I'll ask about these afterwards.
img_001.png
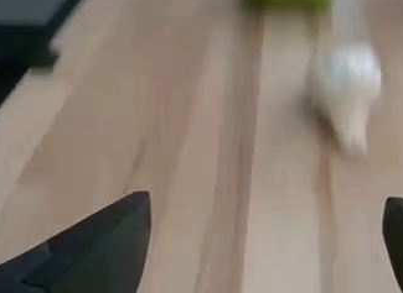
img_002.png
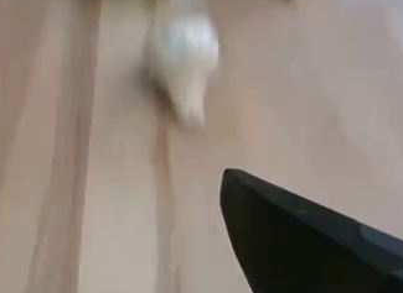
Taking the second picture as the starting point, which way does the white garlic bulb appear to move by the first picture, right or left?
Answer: right
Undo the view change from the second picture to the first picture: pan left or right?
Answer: right
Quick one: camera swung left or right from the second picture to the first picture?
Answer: left
